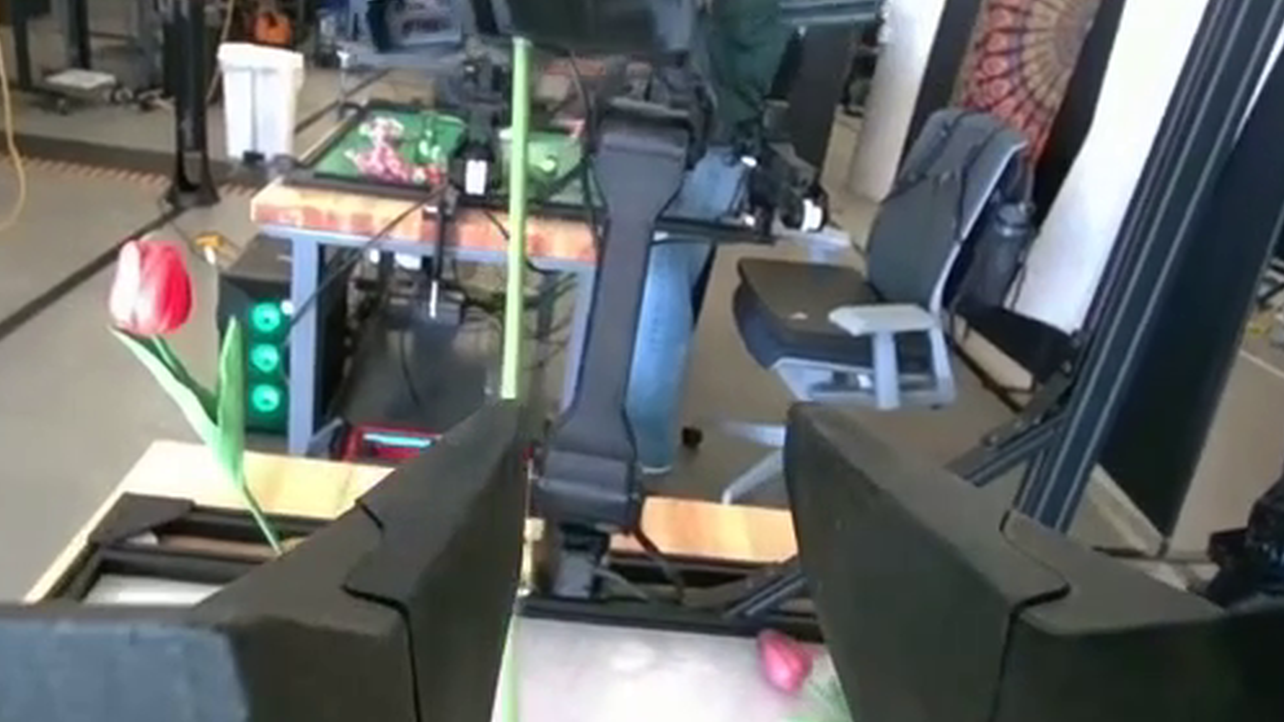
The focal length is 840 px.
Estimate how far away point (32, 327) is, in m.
2.692
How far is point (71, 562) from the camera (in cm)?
62.4
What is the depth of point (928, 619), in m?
0.071
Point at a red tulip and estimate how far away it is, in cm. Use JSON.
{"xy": [151, 301], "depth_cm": 40.5}
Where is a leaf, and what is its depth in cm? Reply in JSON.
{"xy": [226, 412], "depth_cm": 45.3}
